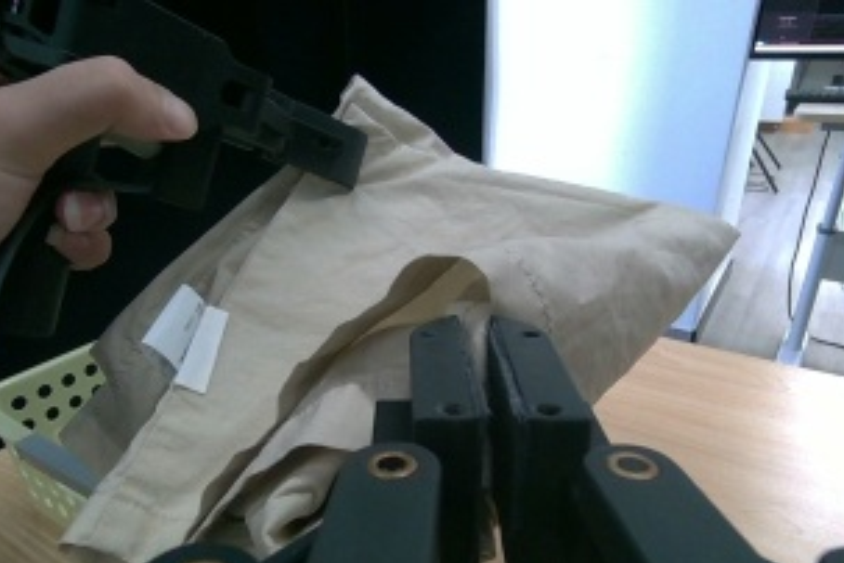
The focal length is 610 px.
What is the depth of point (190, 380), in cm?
20.0
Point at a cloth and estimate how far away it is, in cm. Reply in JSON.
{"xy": [330, 266], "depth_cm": 22.9}
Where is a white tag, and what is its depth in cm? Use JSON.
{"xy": [174, 327], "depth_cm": 21.5}
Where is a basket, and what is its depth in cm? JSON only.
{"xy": [34, 399], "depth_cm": 35.6}
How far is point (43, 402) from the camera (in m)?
0.36
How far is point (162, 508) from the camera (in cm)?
17.7
